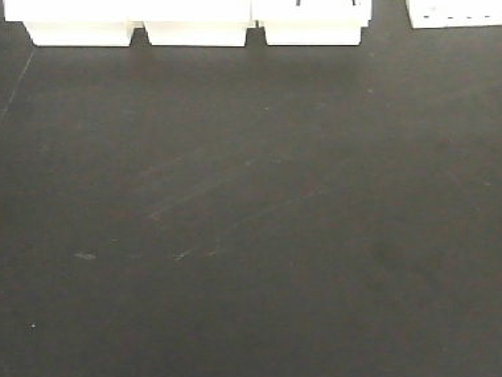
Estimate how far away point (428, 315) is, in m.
0.618
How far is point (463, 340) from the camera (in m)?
0.600
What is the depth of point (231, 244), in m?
0.674
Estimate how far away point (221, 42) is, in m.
0.894
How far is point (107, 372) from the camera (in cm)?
58.2
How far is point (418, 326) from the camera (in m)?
0.612
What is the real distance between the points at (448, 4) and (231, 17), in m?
0.314
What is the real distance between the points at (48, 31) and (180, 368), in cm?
55.9
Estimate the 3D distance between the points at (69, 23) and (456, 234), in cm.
58.5
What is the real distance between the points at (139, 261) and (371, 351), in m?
0.254
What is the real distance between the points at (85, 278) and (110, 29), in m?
0.397
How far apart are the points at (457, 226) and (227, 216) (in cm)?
24.6
